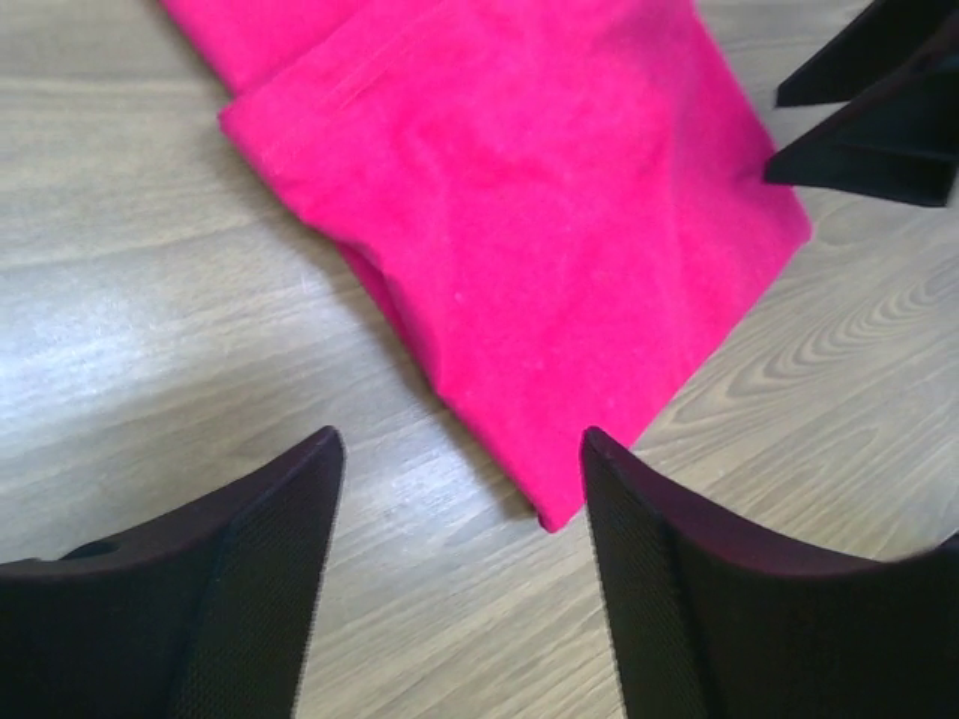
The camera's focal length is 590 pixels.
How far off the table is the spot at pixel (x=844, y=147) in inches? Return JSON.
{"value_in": 3.0}
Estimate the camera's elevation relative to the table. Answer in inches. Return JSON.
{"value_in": 9.1}
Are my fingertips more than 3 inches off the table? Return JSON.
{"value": true}
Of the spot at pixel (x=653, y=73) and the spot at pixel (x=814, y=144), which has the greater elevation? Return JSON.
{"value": "spot at pixel (x=814, y=144)"}
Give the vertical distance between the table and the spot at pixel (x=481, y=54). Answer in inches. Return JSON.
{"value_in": 0.7}
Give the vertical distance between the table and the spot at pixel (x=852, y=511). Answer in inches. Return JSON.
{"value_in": 0.0}
